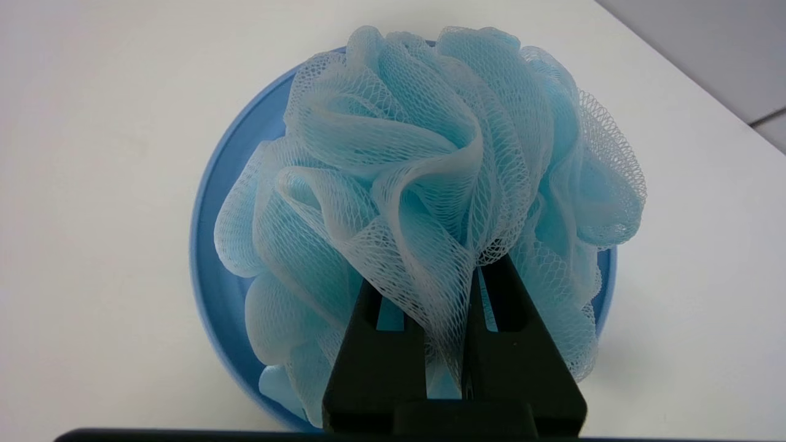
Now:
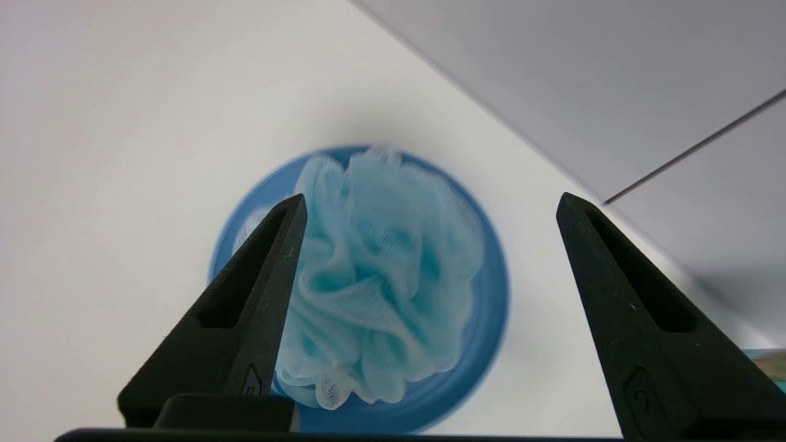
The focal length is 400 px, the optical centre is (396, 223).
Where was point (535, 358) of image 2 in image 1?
[645, 344]
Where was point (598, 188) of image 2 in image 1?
[755, 100]
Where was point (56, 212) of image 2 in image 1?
[4, 138]
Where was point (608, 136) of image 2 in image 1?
out of view
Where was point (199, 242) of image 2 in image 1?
[188, 178]
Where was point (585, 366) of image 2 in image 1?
[716, 357]
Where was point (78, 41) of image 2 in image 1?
out of view
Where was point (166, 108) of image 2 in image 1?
out of view
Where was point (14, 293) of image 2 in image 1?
out of view
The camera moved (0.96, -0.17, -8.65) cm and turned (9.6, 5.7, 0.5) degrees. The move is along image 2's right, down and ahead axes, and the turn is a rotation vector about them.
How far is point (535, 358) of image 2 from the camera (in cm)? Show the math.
Same point in image 1: (645, 344)
Lens distortion: small
Without the rotation = (645, 344) rotated by (-9.6, -5.7, -0.5) degrees = (608, 410)
Shift in x = 608 − 535 = 73 px
Pixels from centre = 608 − 396 = 212 px
Depth = (focal length × move right − pixels from centre × move ahead) / shift = (400 × 0.96 − 212 × (-8.65)) / 73 = (384 − (-1833.8)) / 73 = 2217.8 / 73 = 30.4 cm
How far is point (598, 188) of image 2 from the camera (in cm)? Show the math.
Same point in image 1: (755, 100)
Lens distortion: small
Without the rotation = (755, 100) rotated by (-9.6, -5.7, -0.5) degrees = (678, 174)
Shift in x = 678 − 598 = 80 px
Pixels from centre = 678 − 396 = 282 px
Depth = (focal length × move right − pixels from centre × move ahead) / shift = (400 × 0.96 − 282 × (-8.65)) / 80 = (384 − (-2439.3)) / 80 = 2823.3 / 80 = 35.3 cm
